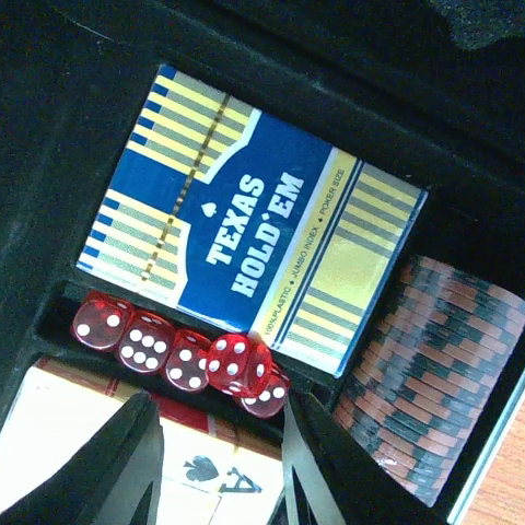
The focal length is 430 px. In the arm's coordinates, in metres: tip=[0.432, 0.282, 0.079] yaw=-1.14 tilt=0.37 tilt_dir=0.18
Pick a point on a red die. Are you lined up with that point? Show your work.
Red die: pixel (102, 317)
Where the gripper would land: (212, 361)
Gap right in the image ≈ -0.034 m
Gap up in the image ≈ 0.012 m
Image right, in the arm's axes = (cos(yaw), sin(yaw)) = (cos(-1.14), sin(-1.14)) = (0.418, -0.909)
Image up, in the arm's axes = (-sin(yaw), cos(yaw)) = (0.909, 0.418)
Move = gap right × image right + gap up × image up = -0.034 × (0.418, -0.909) + 0.012 × (0.909, 0.418) = (-0.003, 0.036) m
Target = tip + move = (0.432, 0.282) + (-0.003, 0.036) = (0.429, 0.318) m
Length of the move = √((-0.003)² + 0.036²) = 0.036 m
Lined up (within 0.02 m)? 0.036 ≥ 0.02, so no
